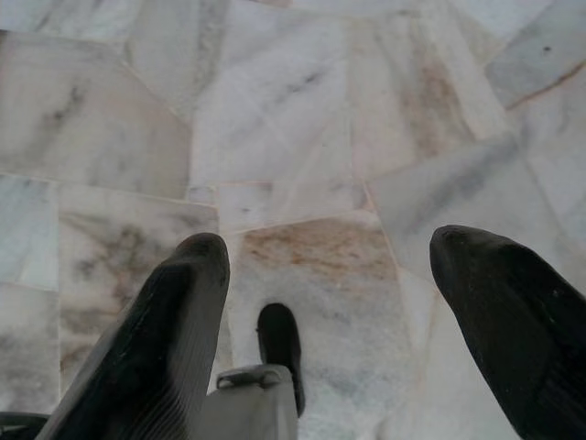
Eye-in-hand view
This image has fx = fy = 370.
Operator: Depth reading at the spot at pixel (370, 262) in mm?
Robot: 679
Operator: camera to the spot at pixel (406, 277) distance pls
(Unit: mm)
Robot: 672
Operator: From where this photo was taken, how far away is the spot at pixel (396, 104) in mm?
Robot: 742
